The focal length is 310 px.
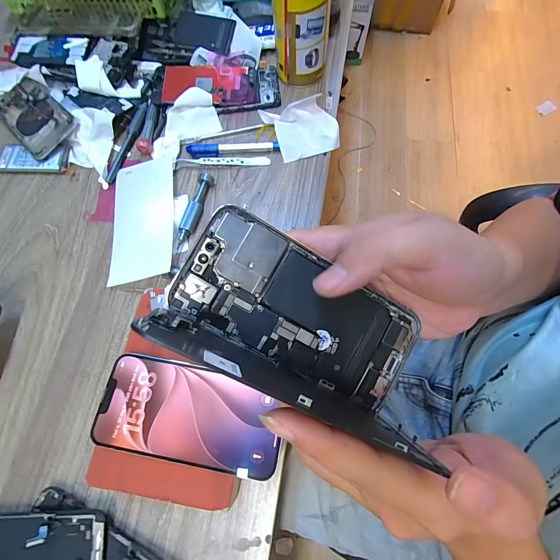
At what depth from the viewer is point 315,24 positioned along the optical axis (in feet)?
1.11

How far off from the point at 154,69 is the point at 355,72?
49.11 inches

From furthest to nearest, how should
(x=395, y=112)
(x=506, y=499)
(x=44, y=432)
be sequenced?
(x=395, y=112), (x=44, y=432), (x=506, y=499)

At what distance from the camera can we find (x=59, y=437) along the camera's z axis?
0.29 metres

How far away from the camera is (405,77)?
1379mm

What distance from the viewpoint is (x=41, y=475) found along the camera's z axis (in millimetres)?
279

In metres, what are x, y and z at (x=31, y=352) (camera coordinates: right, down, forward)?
(-0.253, 0.074, 0.316)

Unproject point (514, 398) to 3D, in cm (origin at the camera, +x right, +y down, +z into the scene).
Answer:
(20.8, 10.5, 27.6)

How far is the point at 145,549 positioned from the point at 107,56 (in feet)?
1.77

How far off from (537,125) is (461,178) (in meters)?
0.43

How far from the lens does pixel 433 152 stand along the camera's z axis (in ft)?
4.03

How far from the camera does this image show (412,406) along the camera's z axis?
40.7cm

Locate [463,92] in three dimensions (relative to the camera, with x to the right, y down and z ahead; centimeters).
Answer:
(80.4, -82.2, 136.2)

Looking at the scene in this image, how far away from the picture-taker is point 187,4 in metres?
0.46

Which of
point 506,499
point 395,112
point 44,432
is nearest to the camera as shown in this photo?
point 506,499

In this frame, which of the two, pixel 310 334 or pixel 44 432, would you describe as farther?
pixel 44 432

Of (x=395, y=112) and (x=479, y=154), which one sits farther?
(x=395, y=112)

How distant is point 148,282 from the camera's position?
1.081ft

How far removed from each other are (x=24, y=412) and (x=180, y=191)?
27.3cm

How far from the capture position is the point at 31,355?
31.5 cm

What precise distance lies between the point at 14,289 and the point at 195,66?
353 millimetres

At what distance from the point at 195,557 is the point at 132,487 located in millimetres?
82

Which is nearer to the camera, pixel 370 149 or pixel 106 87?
pixel 106 87
